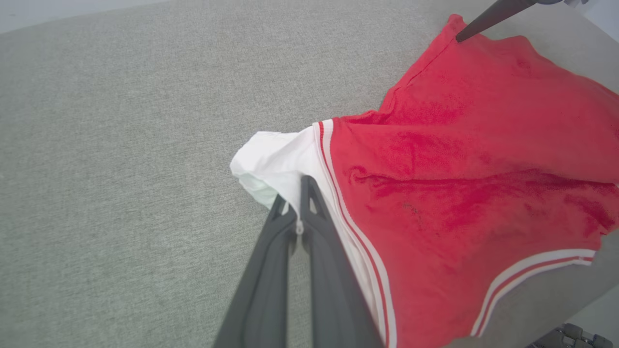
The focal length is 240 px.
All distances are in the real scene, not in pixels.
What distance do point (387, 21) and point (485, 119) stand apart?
0.183 metres

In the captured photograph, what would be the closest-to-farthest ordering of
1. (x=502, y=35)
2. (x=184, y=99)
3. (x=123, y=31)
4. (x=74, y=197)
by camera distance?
(x=74, y=197) < (x=184, y=99) < (x=123, y=31) < (x=502, y=35)

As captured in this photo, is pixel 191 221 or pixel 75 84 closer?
pixel 191 221

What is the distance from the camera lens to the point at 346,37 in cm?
28.7

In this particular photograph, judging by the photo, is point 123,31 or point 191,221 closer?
point 191,221

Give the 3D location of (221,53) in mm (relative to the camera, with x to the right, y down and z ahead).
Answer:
(-97, -124, 260)

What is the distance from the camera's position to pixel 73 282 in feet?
0.497

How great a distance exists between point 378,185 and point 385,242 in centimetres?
4.4

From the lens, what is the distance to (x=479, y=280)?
0.169m

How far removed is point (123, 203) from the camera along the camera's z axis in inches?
6.94

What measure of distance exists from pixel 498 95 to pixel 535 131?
5.4 cm

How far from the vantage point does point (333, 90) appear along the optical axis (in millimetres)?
243

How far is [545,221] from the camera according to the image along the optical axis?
0.622 ft

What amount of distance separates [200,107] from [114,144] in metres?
0.078

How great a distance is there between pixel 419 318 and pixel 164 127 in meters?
0.250

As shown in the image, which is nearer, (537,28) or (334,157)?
(334,157)

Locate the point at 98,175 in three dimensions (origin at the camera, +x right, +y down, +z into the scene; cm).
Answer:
(-17.0, 0.8, 18.5)

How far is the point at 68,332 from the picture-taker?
0.140 metres

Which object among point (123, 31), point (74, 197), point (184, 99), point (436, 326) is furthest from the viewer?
point (123, 31)

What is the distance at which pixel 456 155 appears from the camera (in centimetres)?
19.9

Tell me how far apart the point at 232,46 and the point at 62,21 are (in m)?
0.261

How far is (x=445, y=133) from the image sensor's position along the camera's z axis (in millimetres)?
201

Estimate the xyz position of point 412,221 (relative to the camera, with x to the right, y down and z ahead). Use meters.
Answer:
(0.080, 0.044, 0.183)
